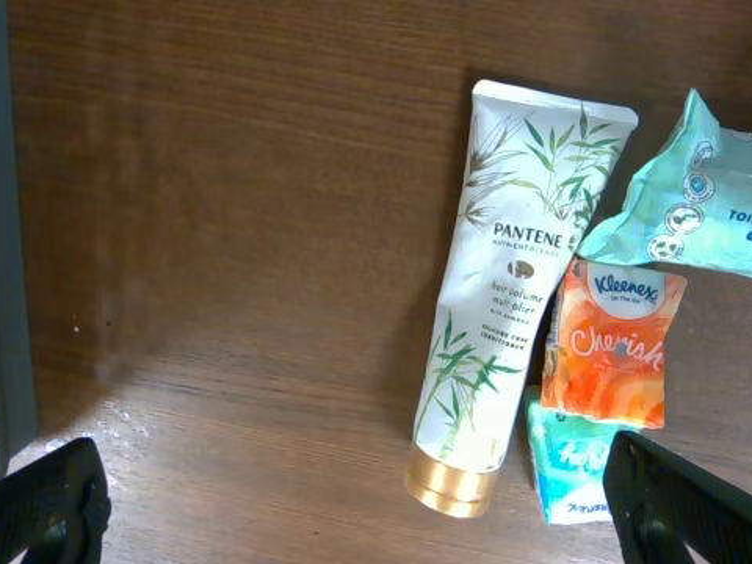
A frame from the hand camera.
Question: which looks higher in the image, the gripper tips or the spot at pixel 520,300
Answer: the spot at pixel 520,300

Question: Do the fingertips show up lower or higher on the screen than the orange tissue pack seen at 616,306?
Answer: lower

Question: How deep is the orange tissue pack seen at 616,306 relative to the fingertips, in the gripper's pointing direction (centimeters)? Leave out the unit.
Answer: 13.9

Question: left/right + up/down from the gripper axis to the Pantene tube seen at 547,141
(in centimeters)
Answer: right 8.7; up 2.8

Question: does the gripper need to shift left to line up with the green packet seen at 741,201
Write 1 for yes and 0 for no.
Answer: 0

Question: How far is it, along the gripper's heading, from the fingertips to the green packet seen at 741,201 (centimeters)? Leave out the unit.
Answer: 13.3

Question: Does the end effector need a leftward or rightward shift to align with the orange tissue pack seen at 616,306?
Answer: right

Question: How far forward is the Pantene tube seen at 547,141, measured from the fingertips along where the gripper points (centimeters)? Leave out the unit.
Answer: 16.8

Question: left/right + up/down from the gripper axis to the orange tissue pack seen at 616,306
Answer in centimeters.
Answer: right 12.2; down 4.2

